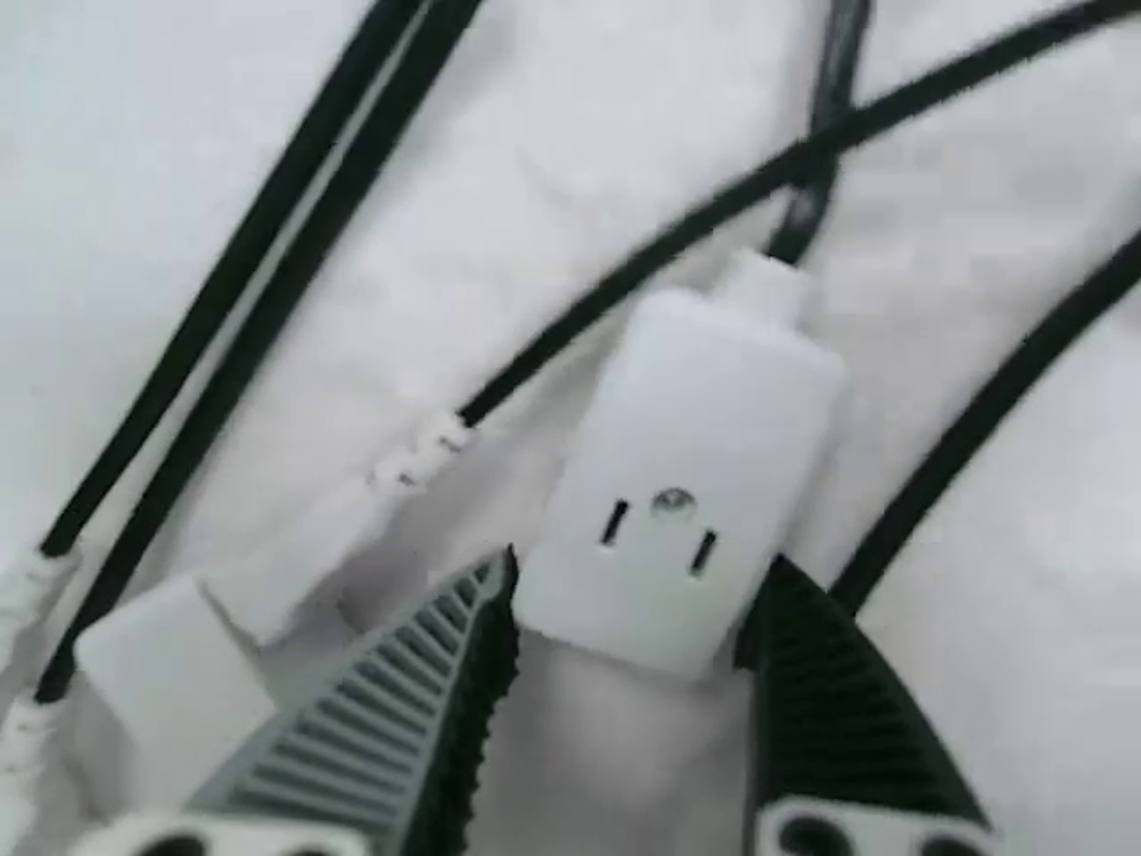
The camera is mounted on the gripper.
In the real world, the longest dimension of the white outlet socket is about 55 millimetres.
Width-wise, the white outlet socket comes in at 28 millimetres.
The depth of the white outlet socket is 98 millimetres.
